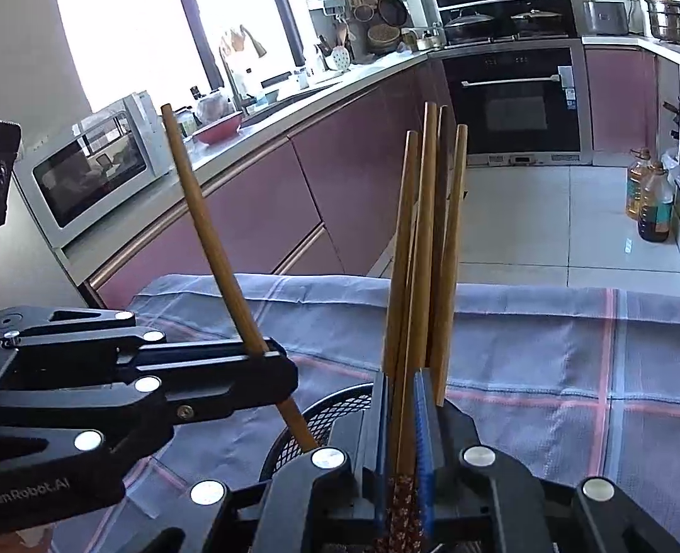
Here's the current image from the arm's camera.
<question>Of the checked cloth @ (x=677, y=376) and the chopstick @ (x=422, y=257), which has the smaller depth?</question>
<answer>The chopstick</answer>
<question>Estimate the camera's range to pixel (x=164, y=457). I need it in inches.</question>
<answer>11.3 in</answer>
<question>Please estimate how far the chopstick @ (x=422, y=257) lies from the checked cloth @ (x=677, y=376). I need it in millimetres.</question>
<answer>206 mm</answer>
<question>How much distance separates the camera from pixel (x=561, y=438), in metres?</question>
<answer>0.188 m</answer>
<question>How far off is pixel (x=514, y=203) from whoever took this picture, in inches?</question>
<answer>72.3 in</answer>
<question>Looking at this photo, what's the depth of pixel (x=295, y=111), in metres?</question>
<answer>1.128 m</answer>
